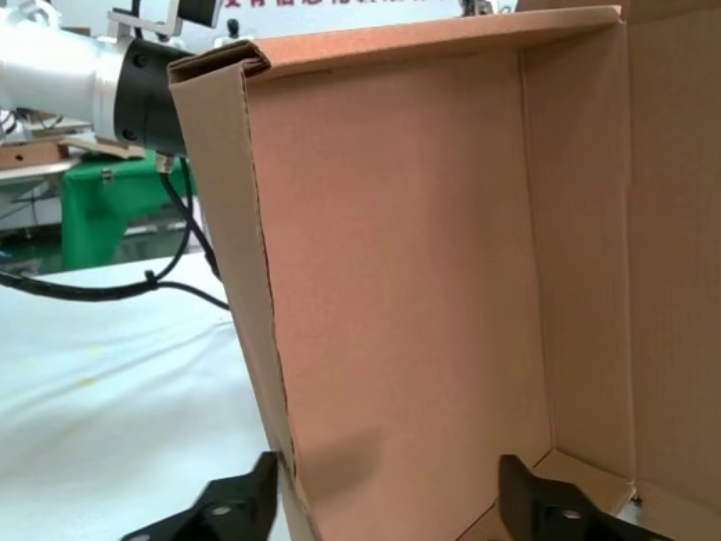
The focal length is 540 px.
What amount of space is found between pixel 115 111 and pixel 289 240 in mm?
241

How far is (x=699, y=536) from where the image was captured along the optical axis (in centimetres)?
24.6

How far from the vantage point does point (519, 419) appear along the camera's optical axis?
0.946 feet

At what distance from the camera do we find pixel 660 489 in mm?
269

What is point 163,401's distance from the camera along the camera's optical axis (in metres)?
0.421

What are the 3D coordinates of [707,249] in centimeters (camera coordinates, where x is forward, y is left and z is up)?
(22.9, -15.0, 0.9)

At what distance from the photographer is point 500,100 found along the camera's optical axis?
25.6 centimetres

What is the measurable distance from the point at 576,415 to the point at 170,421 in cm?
27.9

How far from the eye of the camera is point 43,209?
118.57 inches

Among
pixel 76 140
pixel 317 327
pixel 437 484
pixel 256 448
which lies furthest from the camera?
pixel 76 140

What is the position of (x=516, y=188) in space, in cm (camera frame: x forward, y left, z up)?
(27.2, -7.9, 4.1)

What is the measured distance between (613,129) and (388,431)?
169mm

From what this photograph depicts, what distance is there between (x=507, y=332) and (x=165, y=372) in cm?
30.6

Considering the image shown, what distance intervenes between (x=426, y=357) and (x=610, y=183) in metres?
0.120

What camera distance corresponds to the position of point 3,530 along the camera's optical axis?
31.2cm

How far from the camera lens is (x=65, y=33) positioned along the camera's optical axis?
1.191 feet

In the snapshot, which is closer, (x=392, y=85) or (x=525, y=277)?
(x=392, y=85)

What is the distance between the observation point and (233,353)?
48.3 centimetres

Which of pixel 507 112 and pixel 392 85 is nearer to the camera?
pixel 392 85

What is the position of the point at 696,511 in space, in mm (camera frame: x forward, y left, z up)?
(256, -163, -117)

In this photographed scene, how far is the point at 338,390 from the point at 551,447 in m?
0.167

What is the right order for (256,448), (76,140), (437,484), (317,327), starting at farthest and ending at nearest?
1. (76,140)
2. (256,448)
3. (437,484)
4. (317,327)
